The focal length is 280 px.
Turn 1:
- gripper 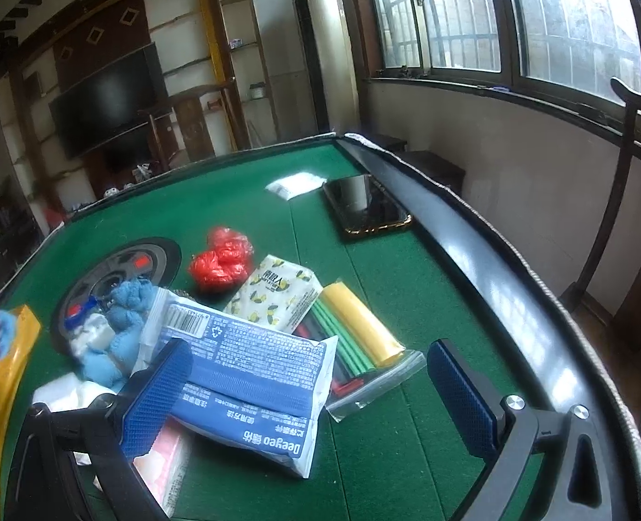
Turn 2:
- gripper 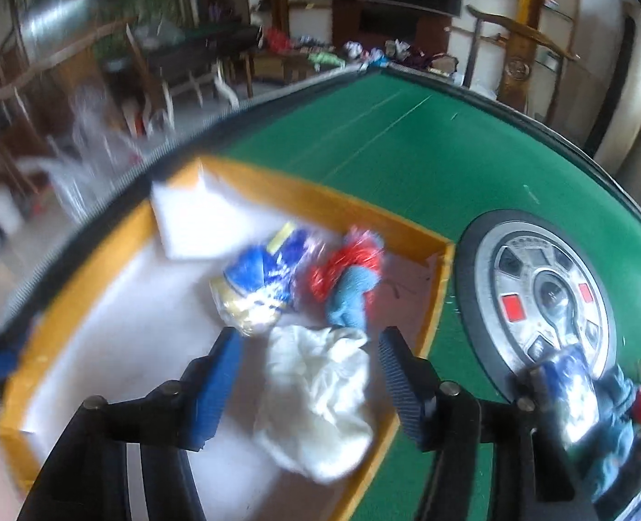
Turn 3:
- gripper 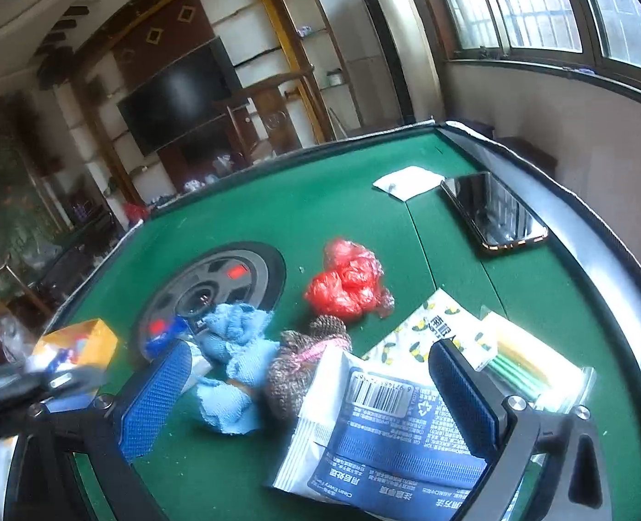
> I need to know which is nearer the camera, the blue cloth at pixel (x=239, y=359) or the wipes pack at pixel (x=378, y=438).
The wipes pack.
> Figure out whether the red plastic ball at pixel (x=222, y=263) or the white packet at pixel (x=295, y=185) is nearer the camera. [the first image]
The red plastic ball.
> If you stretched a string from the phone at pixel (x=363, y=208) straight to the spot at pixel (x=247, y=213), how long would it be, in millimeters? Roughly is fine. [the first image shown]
163 mm.
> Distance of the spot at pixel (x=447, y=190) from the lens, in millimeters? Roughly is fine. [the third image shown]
315 mm.
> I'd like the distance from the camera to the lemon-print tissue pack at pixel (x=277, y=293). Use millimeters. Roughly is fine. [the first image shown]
194 mm.
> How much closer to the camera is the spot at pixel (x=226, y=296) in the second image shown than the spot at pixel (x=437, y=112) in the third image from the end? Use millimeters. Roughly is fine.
995 mm.
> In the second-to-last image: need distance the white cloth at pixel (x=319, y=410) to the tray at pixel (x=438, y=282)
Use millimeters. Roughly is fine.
104 mm.
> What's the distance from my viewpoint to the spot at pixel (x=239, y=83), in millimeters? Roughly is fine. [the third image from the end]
1836 mm.
